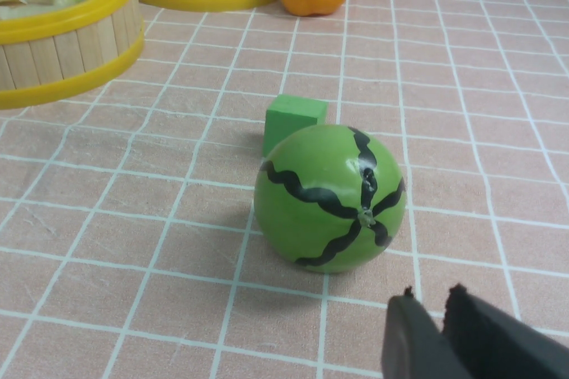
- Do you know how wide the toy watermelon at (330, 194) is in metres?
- ~0.072m
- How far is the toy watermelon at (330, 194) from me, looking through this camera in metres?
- ~0.228m
